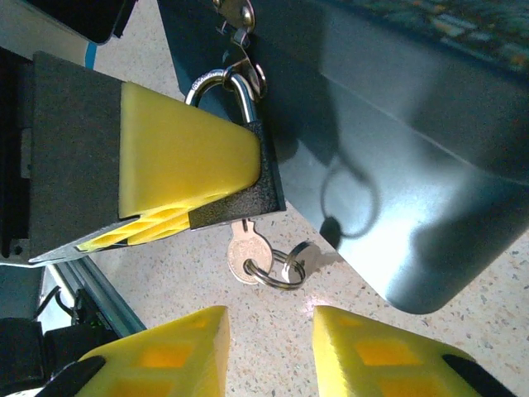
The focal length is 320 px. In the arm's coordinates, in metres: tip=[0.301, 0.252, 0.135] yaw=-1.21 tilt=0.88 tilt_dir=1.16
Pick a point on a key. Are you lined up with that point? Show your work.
Key: at (246, 246)
Going straight down, the gripper lands at: (411, 278)
Gap right in the image ≈ -0.008 m
Gap up in the image ≈ 0.021 m
Image right, in the arm's axes = (cos(yaw), sin(yaw)) = (cos(-1.21), sin(-1.21)) = (0.353, -0.936)
Image up, in the arm's axes = (-sin(yaw), cos(yaw)) = (0.936, 0.353)
Move = gap right · image right + gap up · image up = -0.008 · (0.353, -0.936) + 0.021 · (0.936, 0.353) = (0.017, 0.015) m
New position = tip + move = (0.301, 0.252) + (0.017, 0.015) = (0.318, 0.267) m
Distance to move = √(0.017² + 0.015²) = 0.023 m
Lined up (within 0.02 m)? 0.023 ≥ 0.02, so no
